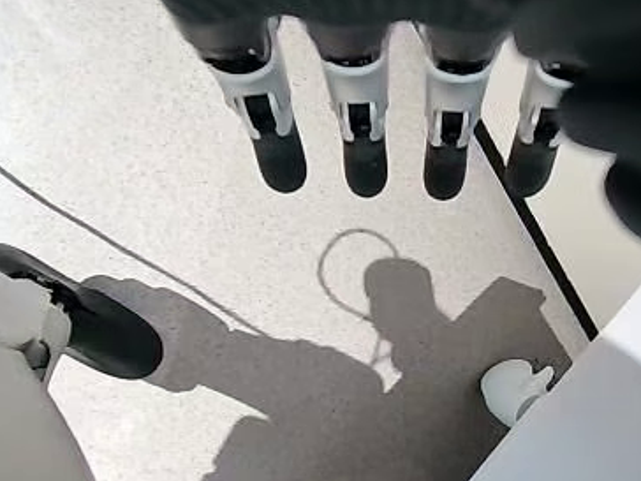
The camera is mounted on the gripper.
> Measure the straight-line distance from pixel (92, 439) to pixel (139, 473). (Unit: centimetres) Tell me briefly.
The distance is about 7 centimeters.
> distance camera pixel (92, 439)
(Unit: centimetres) Tell me briefly.
Close to 64 centimeters.
> Depth of pixel (289, 275) from the viewer, in centimetres? Tell me briefly.
The depth is 70 centimeters.
> Next, the distance between pixel (289, 374) and pixel (27, 138). (Unit: centimetres) Tell me briefly.
It comes to 37 centimeters.
> From this vantage point, how far off is pixel (139, 473), in centimetres? Tell me briefly.
I'd estimate 65 centimeters.
> How far is pixel (289, 275) located from pixel (131, 129), in centimetres? Tell me briefly.
Straight line: 23 centimeters.
